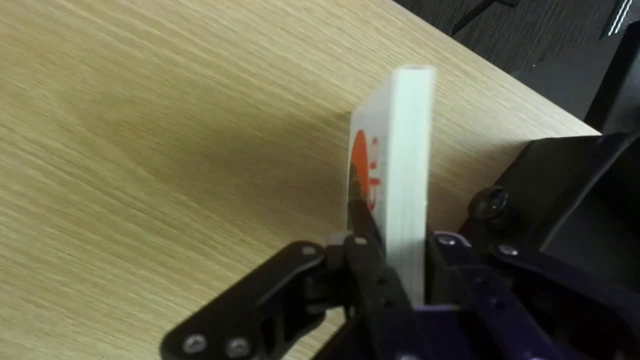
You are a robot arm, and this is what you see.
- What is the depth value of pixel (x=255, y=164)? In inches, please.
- Pixel (x=255, y=164) sits about 8.7 in away.
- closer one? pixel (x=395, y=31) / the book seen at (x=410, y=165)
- Going with the book seen at (x=410, y=165).
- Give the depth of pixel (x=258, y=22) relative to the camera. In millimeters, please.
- 219 mm, roughly.
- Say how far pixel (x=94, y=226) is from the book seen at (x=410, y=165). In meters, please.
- 0.178 m or so.
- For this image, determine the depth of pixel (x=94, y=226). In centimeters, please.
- 20.7 cm, roughly.
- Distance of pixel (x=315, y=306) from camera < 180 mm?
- yep
